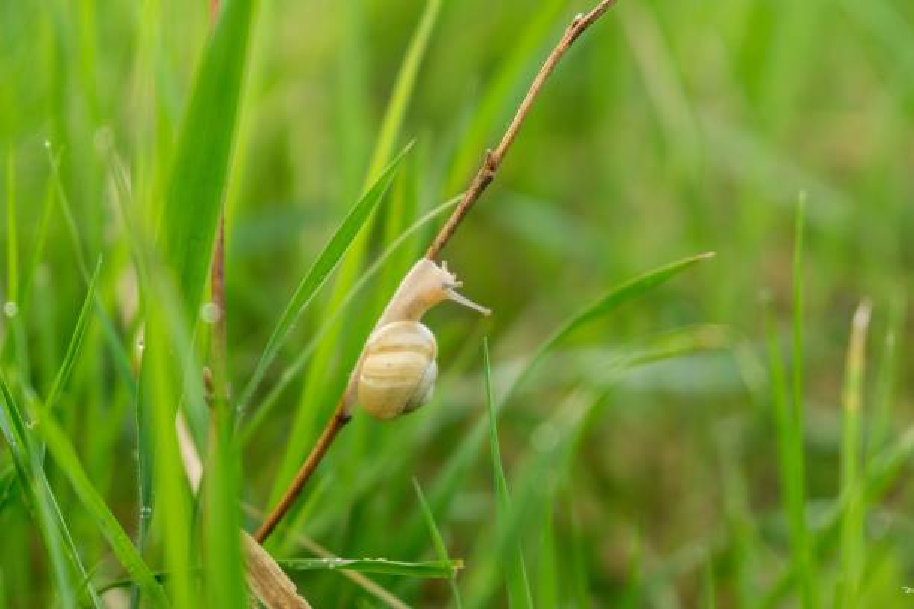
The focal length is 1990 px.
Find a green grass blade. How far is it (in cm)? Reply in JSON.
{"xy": [798, 417], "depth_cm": 34.0}
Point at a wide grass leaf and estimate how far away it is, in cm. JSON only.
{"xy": [321, 269], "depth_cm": 31.4}
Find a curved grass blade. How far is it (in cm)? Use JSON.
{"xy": [852, 463], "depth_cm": 36.8}
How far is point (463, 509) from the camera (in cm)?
45.0
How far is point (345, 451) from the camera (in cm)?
39.8
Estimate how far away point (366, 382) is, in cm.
31.3
